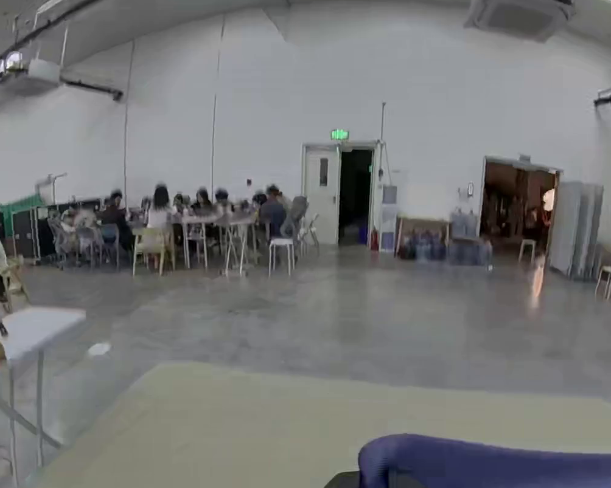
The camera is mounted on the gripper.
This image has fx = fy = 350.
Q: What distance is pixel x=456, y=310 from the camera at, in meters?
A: Close to 3.30 m.
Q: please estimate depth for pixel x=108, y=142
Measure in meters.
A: Estimated at 7.75 m.
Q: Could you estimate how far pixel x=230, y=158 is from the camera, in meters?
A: Estimated at 7.13 m.
